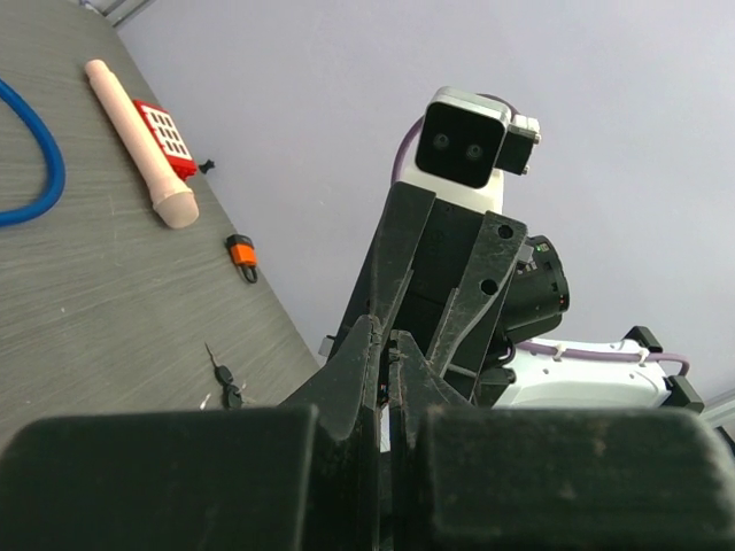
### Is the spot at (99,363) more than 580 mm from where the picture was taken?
No

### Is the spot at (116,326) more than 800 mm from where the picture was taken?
No

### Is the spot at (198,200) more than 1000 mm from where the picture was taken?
No

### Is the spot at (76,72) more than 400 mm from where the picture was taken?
Yes

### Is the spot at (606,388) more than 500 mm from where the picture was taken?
No

